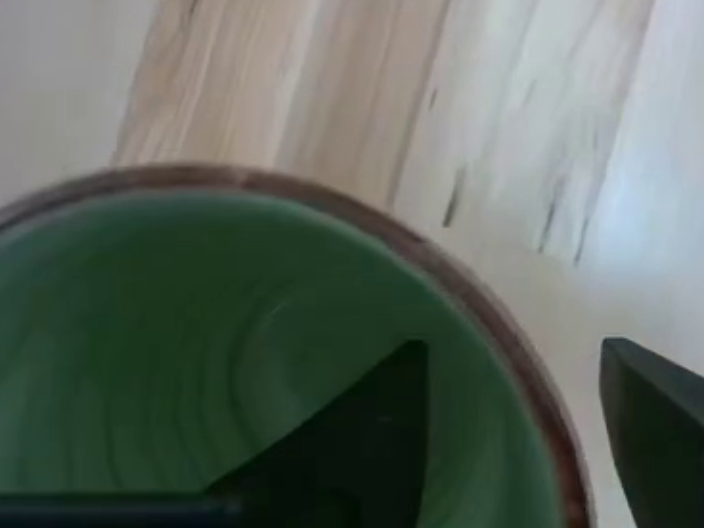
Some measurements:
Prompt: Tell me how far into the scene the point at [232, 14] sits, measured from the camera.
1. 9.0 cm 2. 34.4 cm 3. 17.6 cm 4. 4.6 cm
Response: 3.

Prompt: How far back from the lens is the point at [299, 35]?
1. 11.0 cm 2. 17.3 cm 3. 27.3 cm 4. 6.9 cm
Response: 2.

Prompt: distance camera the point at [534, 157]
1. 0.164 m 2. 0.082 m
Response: 1.

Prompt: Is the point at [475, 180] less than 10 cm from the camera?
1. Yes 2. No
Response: 2.

